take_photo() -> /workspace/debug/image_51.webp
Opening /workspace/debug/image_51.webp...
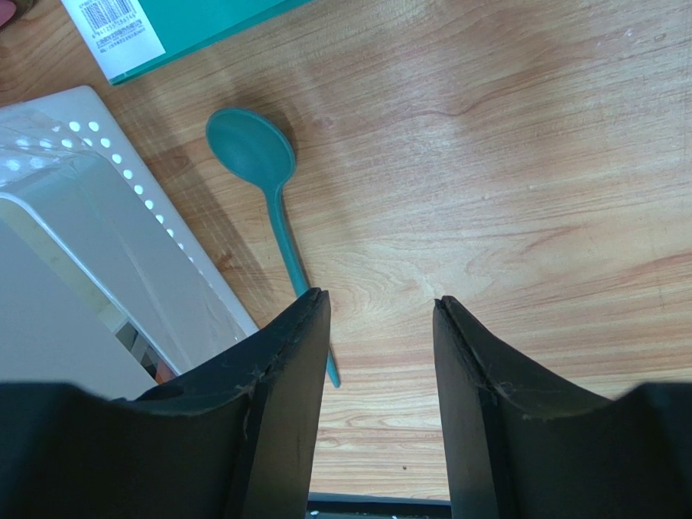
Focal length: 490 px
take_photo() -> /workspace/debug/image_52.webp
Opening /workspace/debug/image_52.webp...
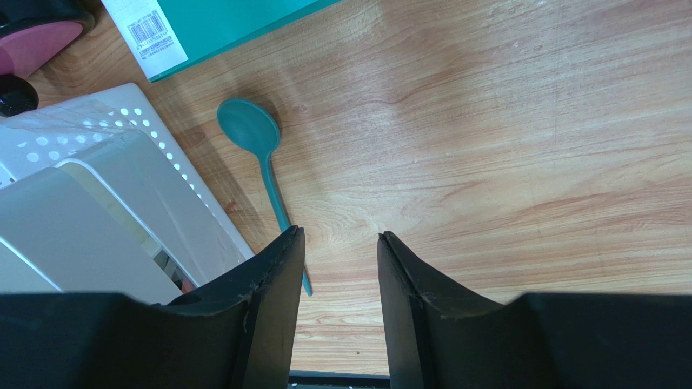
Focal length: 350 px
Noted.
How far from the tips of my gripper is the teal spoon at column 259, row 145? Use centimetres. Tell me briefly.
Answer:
11.3 cm.
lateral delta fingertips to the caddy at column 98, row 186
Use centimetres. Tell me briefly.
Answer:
12.1 cm to the left, more or less.
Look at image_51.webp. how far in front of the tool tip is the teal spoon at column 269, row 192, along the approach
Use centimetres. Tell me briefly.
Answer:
Around 9.1 cm to go.
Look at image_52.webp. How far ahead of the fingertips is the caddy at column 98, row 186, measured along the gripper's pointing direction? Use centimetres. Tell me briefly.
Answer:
Close to 3.0 cm.
